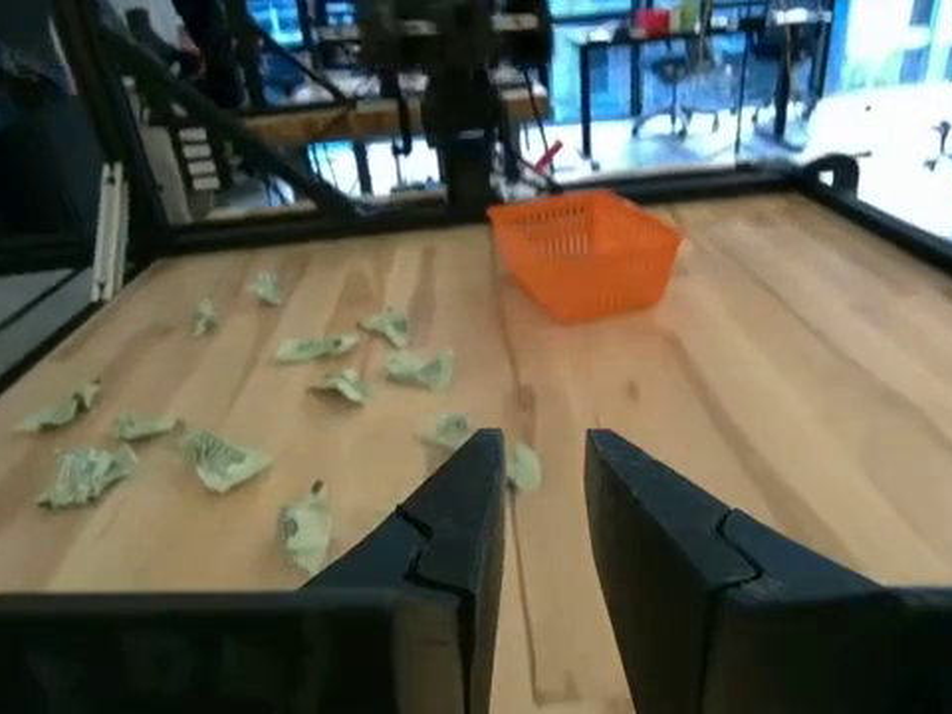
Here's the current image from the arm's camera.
Operator: Is the separation between the orange bin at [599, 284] and the tool tip below 90 cm?
Robot: Yep
